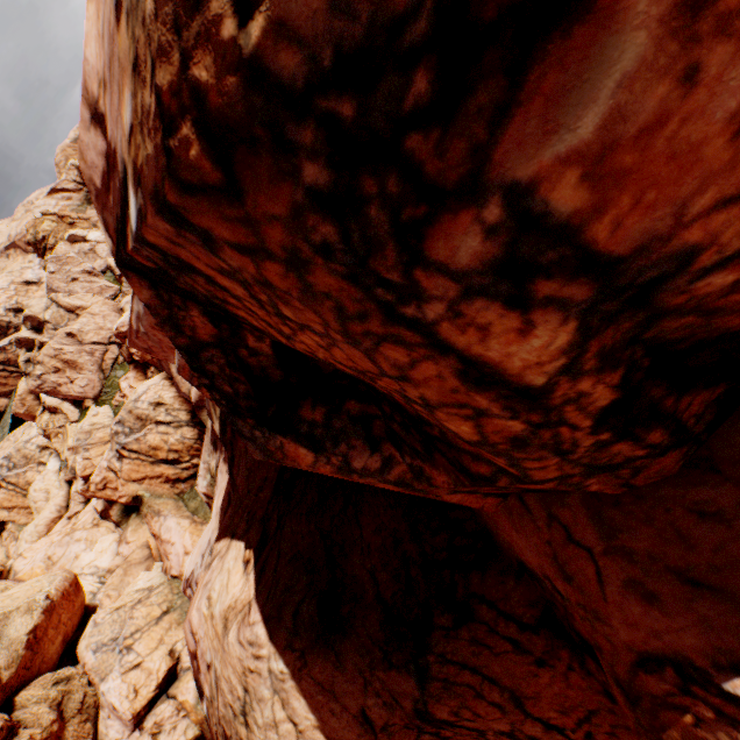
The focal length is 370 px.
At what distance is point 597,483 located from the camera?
14.3 ft

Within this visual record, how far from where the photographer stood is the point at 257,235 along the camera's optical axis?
2.64 metres

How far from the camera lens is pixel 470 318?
2.70 meters

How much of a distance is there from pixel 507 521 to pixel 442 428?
268 centimetres

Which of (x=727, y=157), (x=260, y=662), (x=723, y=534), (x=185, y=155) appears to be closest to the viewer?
(x=727, y=157)

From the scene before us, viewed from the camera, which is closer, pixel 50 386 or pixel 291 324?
pixel 291 324

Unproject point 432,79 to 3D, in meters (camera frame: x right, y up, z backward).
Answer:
(0.31, 1.45, -1.86)

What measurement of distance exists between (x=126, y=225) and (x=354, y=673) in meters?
9.94

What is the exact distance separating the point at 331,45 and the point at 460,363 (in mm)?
2215

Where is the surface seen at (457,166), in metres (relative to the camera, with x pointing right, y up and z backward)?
(0.49, 1.13, -2.07)

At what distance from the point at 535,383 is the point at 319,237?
6.70 ft

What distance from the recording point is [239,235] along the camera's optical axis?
8.81ft

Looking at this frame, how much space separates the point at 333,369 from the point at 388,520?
5117 mm

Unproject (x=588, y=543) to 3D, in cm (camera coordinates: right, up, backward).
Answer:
(285, -227, -487)

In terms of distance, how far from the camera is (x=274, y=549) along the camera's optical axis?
10978mm

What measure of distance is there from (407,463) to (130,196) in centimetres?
488

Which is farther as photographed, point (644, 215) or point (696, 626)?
point (696, 626)

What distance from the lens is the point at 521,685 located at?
693cm

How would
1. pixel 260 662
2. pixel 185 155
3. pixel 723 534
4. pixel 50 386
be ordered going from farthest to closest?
1. pixel 50 386
2. pixel 260 662
3. pixel 723 534
4. pixel 185 155

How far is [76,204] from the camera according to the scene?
52.7 m

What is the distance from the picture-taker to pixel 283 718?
30.5 feet

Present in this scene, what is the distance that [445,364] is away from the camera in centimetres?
316

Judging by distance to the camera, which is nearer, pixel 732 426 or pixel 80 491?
pixel 732 426
